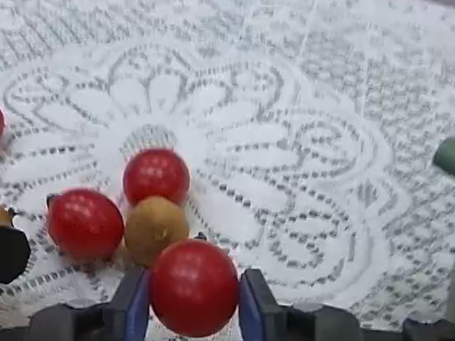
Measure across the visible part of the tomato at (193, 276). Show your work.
Real span ~ 2.7 cm
Endpoints: (193, 239), (193, 337)
Apparent span = 337 - 239 = 98 px
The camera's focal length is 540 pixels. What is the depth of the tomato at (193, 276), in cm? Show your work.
Depth = focal length * real span / apparent span = 540 * 2.7 / 98 = 14.9 cm
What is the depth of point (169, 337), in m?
0.20
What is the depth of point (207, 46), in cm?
37.1
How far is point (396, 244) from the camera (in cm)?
23.6
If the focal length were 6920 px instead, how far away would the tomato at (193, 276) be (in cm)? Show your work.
Depth = focal length * real span / apparent span = 6920 * 2.7 / 98 = 190.7 cm
